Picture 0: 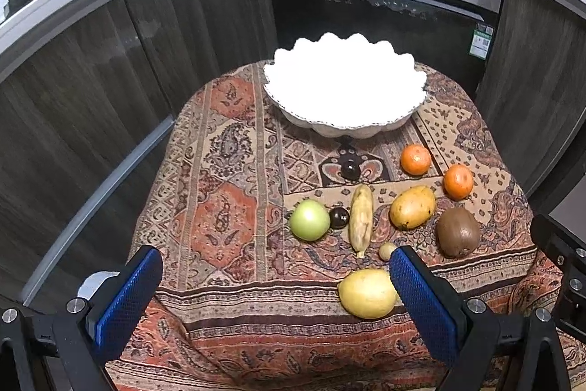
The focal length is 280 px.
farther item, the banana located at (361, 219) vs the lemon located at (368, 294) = the banana
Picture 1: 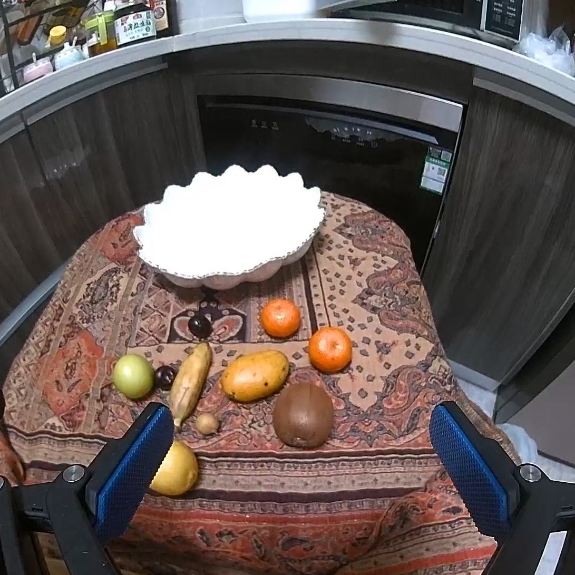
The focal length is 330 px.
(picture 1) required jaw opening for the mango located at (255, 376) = 0.048 m
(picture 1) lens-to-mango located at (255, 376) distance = 0.318 m
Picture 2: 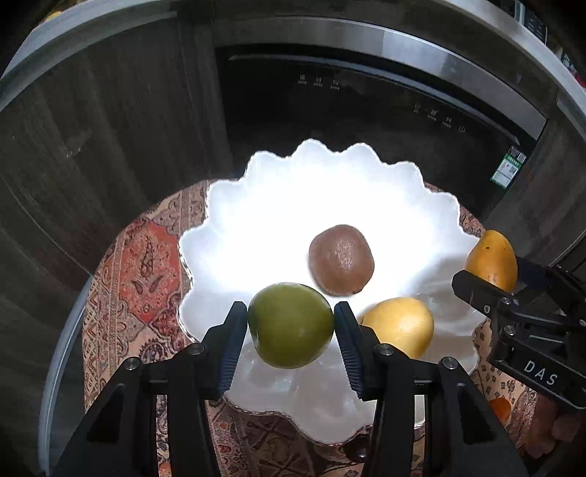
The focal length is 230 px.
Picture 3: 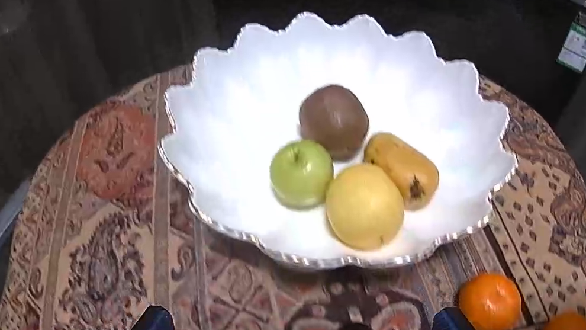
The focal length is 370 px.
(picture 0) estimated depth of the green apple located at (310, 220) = 0.313 m
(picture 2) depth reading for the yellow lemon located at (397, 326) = 0.147 m
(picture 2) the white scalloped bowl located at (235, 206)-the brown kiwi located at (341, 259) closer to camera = the brown kiwi
